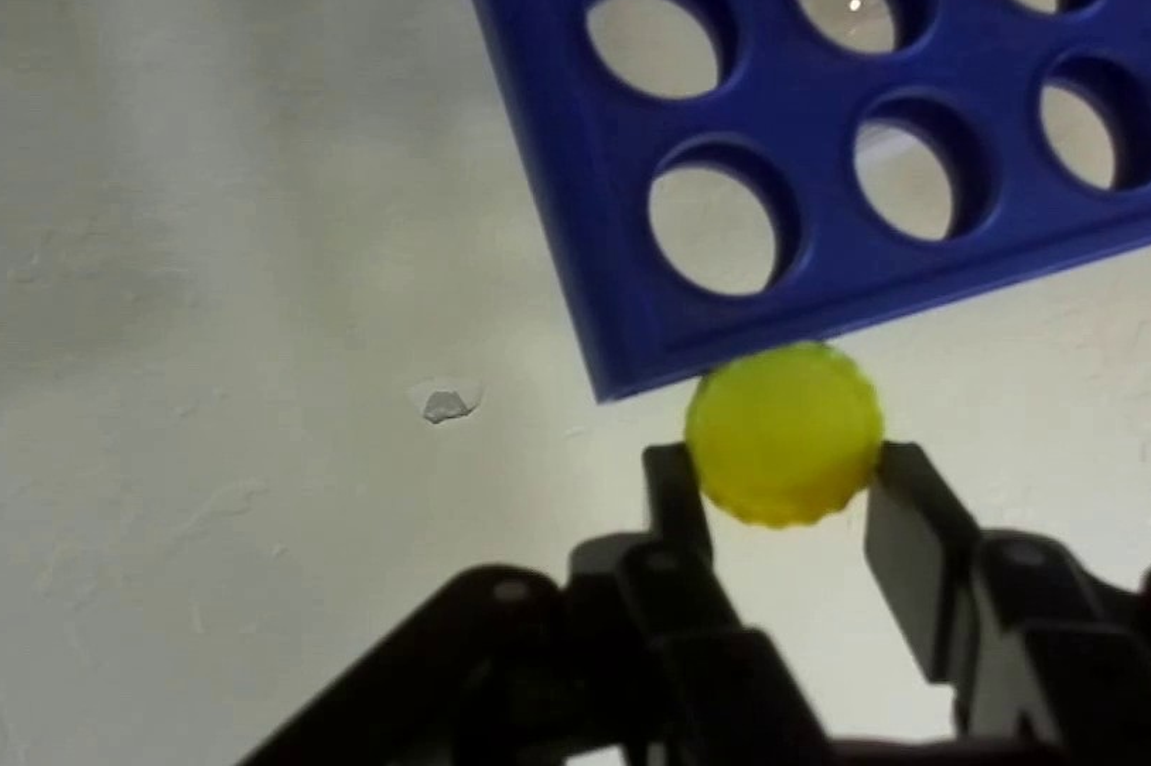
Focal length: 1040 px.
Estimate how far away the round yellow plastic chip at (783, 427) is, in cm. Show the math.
Real span ≈ 2.8 cm
Opposite edges: (759, 354), (814, 521)
Apparent span = √((814 − 759)² + (521 − 354)²) = 176 px
Distance = focal length × real span ÷ apparent span = 1040 × 2.8 ÷ 176 = 16.5 cm
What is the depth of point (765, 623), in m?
0.318
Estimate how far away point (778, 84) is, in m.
0.158
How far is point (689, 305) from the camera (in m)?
0.149
